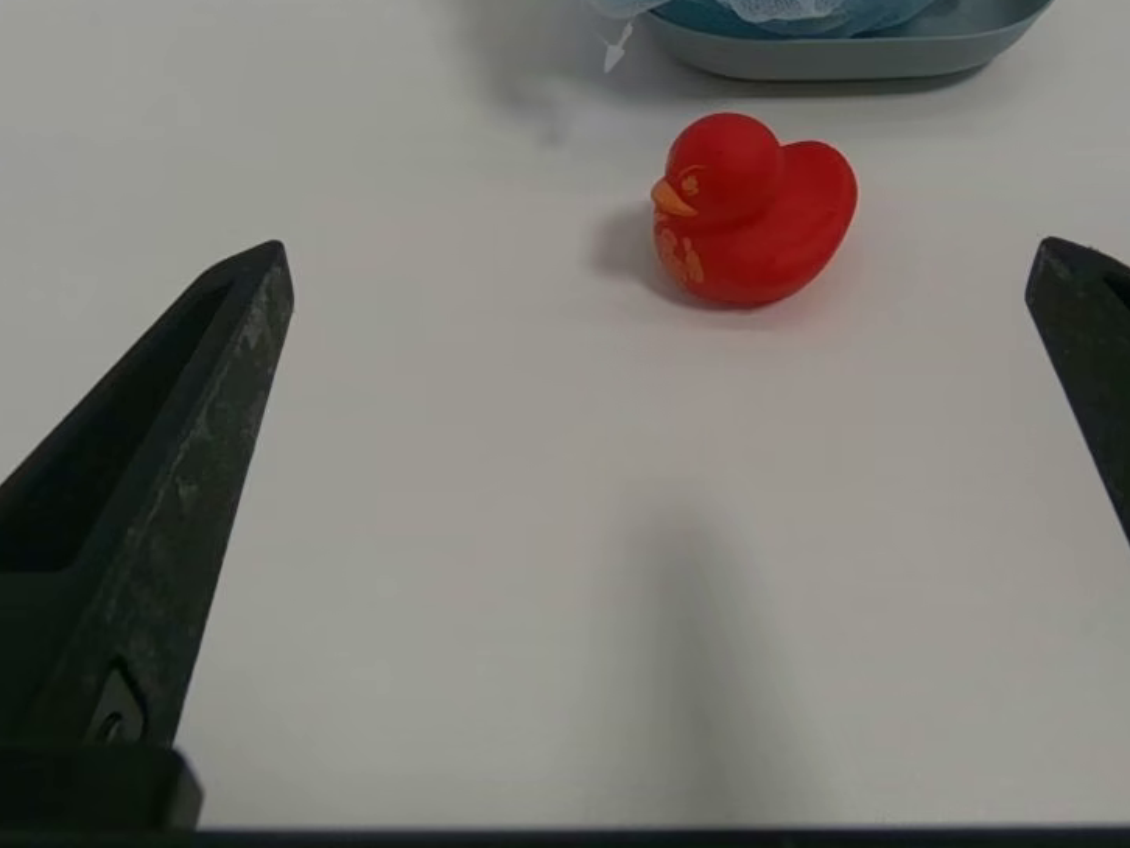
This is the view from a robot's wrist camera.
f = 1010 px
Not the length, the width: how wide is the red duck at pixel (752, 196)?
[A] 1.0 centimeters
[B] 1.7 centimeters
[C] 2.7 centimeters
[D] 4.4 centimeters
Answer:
[D]
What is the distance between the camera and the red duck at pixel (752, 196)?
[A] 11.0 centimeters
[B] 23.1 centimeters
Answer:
[B]
